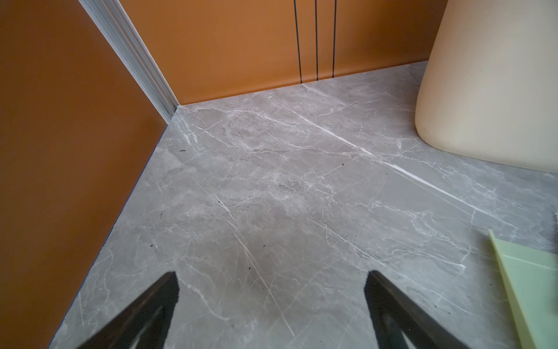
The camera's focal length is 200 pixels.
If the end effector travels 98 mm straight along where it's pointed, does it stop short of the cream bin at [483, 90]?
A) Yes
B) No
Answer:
A
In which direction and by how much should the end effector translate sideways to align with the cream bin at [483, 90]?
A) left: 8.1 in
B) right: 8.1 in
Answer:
B
